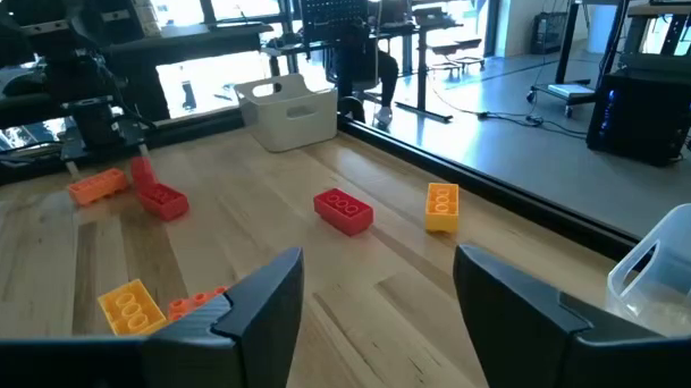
pixel (228,108) distance from lens ... 0.76 m
closer to camera (pixel (677,47) vs pixel (443,51)) ... pixel (677,47)
range to pixel (612,34) ... 2.77 m
